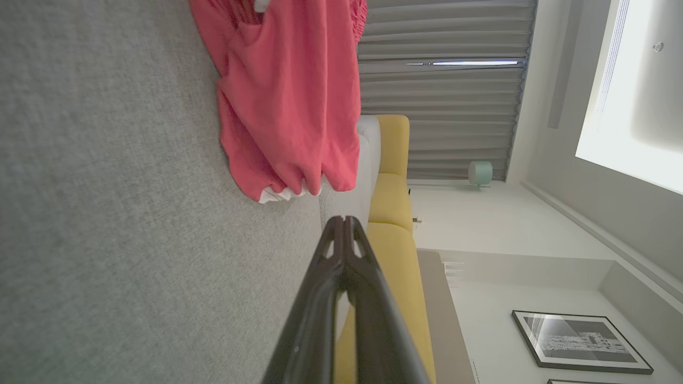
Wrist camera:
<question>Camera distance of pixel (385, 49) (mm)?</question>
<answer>3199</answer>
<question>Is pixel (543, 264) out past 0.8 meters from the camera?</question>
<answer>yes</answer>
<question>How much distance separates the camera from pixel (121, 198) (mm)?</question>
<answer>105</answer>
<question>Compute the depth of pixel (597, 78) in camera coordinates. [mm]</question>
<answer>2241</answer>
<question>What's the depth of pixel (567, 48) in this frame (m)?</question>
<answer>2.741</answer>
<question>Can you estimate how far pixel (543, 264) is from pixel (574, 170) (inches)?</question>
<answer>53.1</answer>
